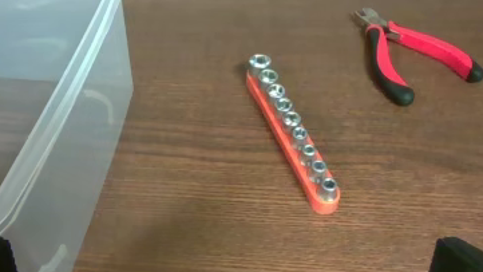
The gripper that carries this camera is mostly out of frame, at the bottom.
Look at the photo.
Euclidean distance to the orange socket rail seen at 323,207 from fingertips (inches) ... 6
